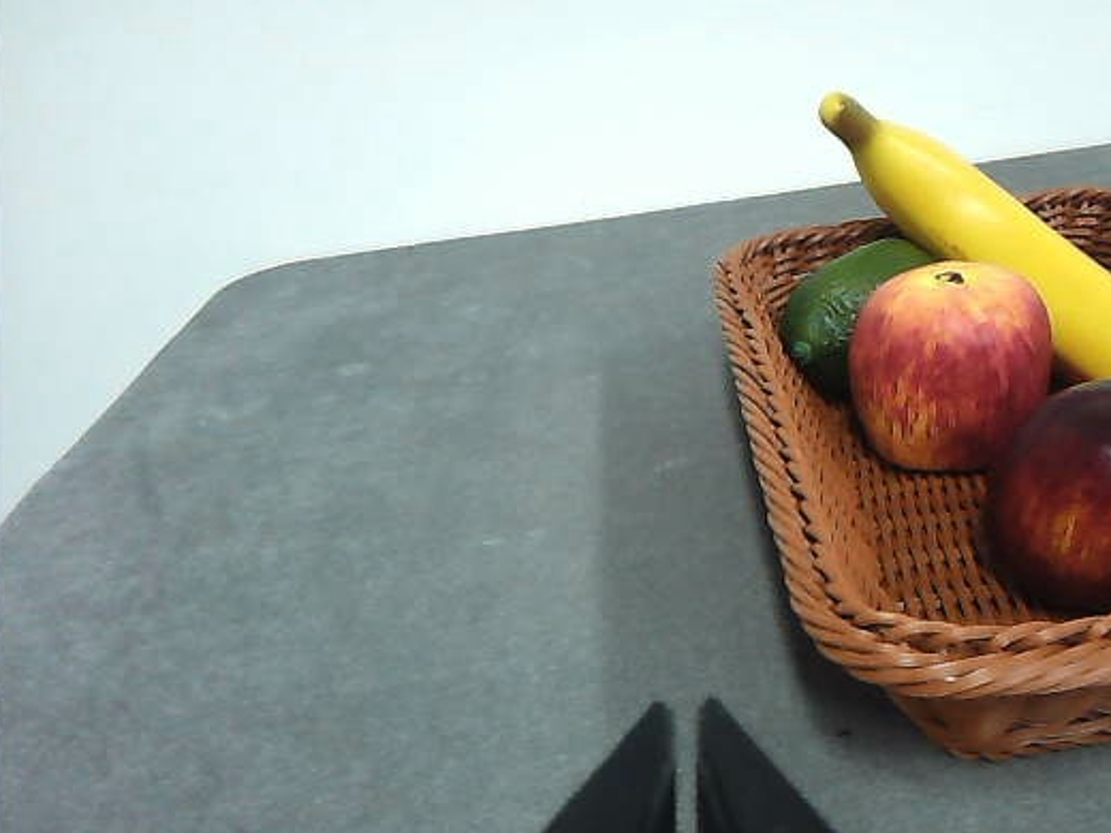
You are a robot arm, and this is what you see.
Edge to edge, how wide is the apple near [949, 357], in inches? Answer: Probably around 2.6in.
